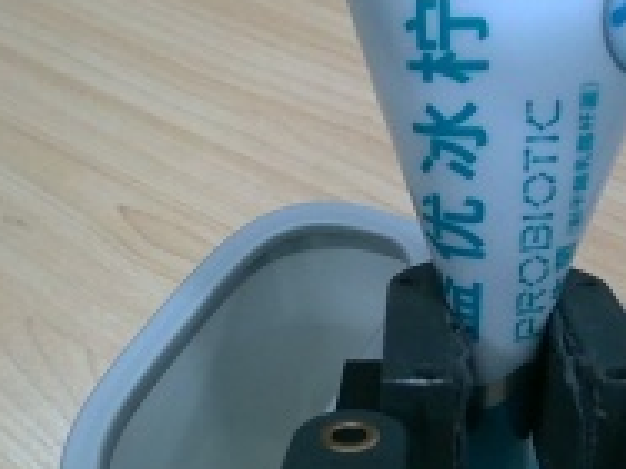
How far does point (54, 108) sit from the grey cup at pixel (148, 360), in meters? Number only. 0.244
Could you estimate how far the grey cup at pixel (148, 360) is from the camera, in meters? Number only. 0.124
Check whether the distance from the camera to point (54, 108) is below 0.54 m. yes
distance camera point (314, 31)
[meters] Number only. 0.363
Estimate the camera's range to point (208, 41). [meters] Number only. 0.363
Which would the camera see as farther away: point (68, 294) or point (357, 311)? point (68, 294)
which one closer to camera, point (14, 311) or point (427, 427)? point (427, 427)
